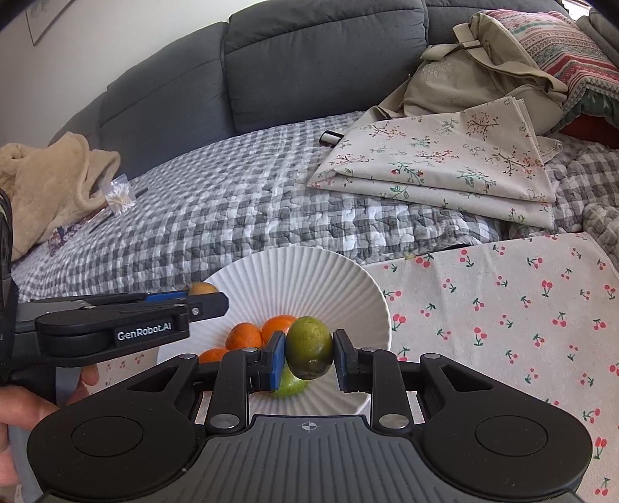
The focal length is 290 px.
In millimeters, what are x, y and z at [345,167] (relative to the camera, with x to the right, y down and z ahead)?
(41, -118, 324)

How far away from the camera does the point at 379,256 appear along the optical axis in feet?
0.975

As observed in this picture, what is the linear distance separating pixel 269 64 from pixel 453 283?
28.41 inches

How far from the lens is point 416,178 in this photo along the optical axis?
299mm

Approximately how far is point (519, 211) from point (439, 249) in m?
0.110

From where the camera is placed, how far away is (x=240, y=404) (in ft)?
0.212

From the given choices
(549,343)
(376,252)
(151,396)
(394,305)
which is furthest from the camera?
(376,252)

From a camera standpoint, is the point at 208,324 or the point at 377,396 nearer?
the point at 377,396

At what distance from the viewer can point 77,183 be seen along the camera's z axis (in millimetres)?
723

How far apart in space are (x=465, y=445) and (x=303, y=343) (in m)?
0.089

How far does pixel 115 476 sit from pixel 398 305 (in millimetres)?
260

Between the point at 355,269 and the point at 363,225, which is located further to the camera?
the point at 363,225

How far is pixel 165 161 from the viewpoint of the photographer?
805mm

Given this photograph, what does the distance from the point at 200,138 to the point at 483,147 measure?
0.756m

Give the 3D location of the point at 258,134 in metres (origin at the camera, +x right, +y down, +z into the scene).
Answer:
(-0.133, -0.342, 0.678)

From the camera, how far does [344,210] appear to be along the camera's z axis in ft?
1.068

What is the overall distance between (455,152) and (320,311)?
285mm

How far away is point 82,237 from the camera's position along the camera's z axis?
0.588 meters

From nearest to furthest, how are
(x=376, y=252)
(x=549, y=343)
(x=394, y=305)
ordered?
(x=549, y=343) < (x=394, y=305) < (x=376, y=252)

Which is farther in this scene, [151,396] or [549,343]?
[549,343]

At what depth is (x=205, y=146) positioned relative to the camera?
0.749 m

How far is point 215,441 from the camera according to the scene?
0.163 feet

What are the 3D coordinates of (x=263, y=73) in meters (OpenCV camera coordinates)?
(-0.128, -0.525, 0.646)
